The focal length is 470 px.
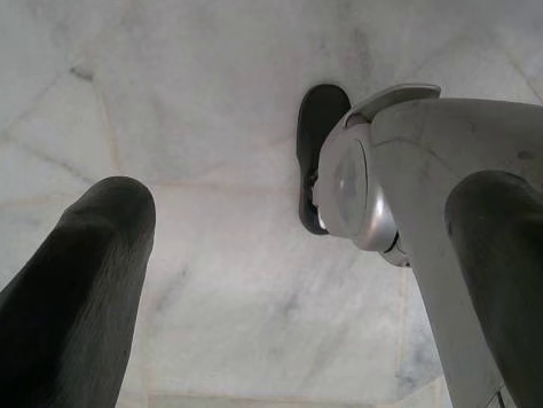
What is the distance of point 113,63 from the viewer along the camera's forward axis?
0.569 metres

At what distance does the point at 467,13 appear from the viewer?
546 mm

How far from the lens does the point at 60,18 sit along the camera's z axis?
55.7cm

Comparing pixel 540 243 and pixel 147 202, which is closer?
pixel 540 243

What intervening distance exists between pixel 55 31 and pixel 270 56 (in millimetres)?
273

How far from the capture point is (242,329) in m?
0.645

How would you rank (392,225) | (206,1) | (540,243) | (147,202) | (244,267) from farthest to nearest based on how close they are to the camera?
(244,267) > (206,1) > (392,225) > (147,202) > (540,243)

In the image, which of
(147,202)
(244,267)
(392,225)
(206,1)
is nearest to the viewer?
(147,202)

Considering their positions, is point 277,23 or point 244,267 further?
point 244,267

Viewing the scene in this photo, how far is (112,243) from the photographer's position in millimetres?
76

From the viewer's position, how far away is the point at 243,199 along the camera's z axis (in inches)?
23.84

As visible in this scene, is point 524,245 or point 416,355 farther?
point 416,355

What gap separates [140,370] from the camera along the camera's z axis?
661mm

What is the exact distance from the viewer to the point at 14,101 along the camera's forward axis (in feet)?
1.916

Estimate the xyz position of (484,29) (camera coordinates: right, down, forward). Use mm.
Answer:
(261, -214, 550)

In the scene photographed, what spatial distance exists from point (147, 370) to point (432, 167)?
59.3cm

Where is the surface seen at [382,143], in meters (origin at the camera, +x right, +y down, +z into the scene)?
(0.057, -0.031, 0.238)

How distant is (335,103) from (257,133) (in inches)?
4.13

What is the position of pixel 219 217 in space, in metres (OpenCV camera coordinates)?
(-0.069, 0.017, 0.612)

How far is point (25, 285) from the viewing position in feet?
0.210

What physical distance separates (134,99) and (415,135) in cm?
46.0

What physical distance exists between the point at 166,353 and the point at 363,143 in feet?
1.624

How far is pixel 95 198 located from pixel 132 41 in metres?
0.533
